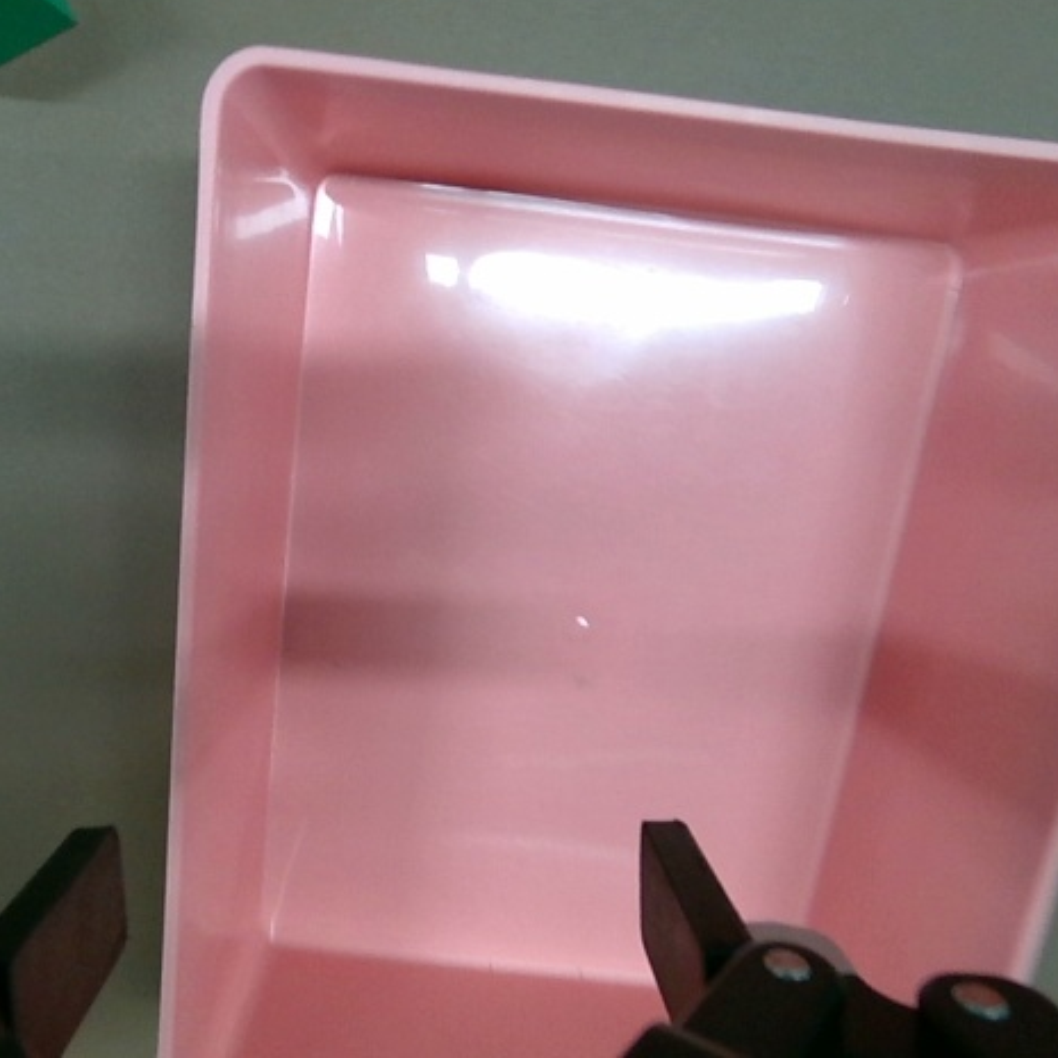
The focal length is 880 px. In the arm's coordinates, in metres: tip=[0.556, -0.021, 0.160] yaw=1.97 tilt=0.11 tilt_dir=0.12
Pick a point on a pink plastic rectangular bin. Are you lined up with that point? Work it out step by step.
Pink plastic rectangular bin: at (670, 460)
Going straight down, the gripper lands at: (418, 583)
Gap right in the picture ≈ 0.089 m
Gap up in the picture ≈ 0.045 m
Picture right, in the arm's axes = (cos(yaw), sin(yaw)) = (cos(1.97), sin(1.97)) = (-0.389, 0.921)
Picture up, in the arm's axes = (-sin(yaw), cos(yaw)) = (-0.921, -0.389)
Move = gap right * picture right + gap up * picture up = 0.089 * (-0.389, 0.921) + 0.045 * (-0.921, -0.389) = (-0.076, 0.064) m
New position = tip + move = (0.556, -0.021) + (-0.076, 0.064) = (0.480, 0.043) m
Distance to move = sqrt((-0.076)^2 + 0.064^2) = 0.099 m
Lined up (within 0.02 m)? 0.099 >= 0.02, so no
